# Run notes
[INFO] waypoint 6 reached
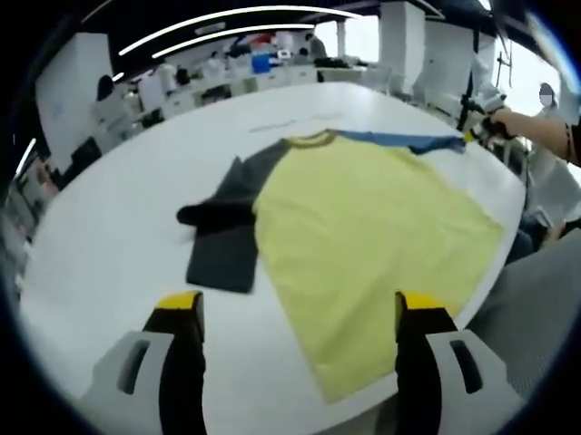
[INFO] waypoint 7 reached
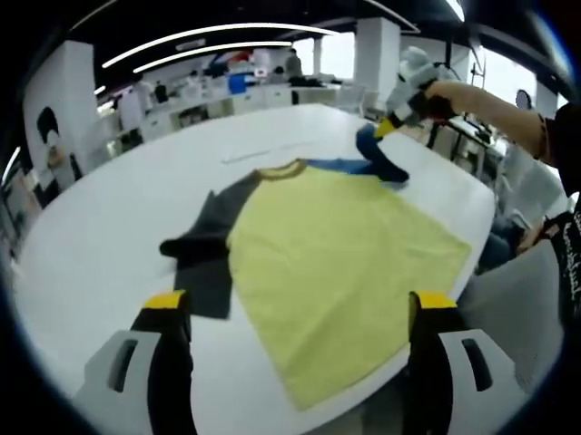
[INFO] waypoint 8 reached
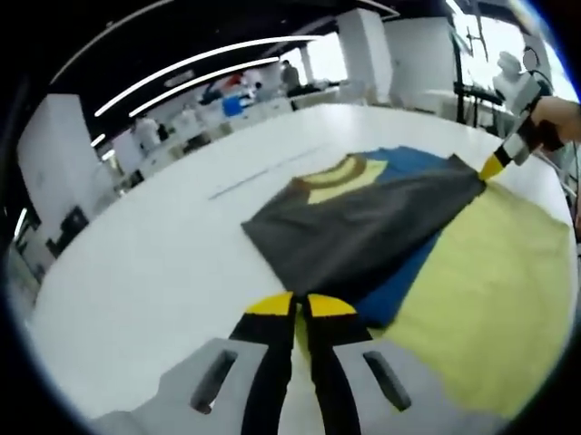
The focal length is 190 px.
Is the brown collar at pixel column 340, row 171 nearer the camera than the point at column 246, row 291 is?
no
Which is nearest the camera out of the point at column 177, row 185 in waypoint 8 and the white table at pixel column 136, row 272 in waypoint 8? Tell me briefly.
The closer one is the white table at pixel column 136, row 272 in waypoint 8.
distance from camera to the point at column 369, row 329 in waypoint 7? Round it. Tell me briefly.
18 cm, roughly.
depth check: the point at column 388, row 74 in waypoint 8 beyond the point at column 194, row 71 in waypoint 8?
no
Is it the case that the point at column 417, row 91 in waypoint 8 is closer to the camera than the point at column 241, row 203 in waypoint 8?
no
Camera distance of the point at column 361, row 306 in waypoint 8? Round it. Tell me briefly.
About 12 cm.
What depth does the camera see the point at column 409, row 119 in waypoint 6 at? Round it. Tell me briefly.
Roughly 54 cm.
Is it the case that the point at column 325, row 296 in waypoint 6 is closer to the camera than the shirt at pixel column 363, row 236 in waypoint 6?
yes
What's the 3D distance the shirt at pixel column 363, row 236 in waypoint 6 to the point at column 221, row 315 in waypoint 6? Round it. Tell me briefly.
Around 18 cm, point to point.
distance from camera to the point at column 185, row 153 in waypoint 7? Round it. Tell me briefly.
The depth is 57 cm.
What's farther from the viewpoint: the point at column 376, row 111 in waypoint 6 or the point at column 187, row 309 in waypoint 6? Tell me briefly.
The point at column 376, row 111 in waypoint 6 lies farther out.
